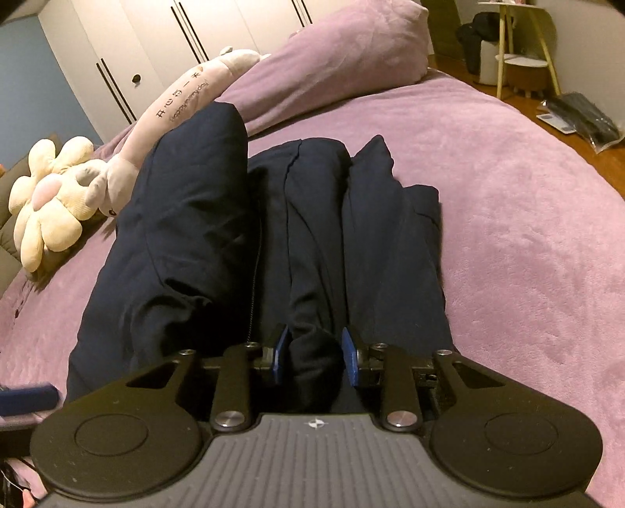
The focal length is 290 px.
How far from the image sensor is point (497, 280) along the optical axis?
18.2 cm

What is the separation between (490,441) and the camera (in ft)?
0.139

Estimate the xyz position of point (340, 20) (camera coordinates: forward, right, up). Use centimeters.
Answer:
(48.6, 5.7, 56.3)

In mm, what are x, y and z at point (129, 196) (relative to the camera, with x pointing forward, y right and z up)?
(639, -490, 185)

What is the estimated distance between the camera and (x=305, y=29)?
55.0 cm

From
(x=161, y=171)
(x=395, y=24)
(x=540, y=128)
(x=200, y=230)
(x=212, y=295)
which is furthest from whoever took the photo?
(x=395, y=24)

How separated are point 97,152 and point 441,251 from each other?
4.512ft

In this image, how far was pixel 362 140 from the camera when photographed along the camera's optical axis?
414 millimetres

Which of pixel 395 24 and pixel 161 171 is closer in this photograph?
pixel 161 171

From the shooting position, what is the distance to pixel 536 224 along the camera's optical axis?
0.194m

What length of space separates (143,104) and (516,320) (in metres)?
2.723

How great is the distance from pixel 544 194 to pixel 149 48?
259.7 centimetres

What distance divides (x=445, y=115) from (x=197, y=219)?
419 millimetres

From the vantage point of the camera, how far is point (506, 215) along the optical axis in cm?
21.2

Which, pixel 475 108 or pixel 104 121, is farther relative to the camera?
pixel 104 121

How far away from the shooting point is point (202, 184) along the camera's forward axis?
0.163m

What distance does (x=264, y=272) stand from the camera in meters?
0.160
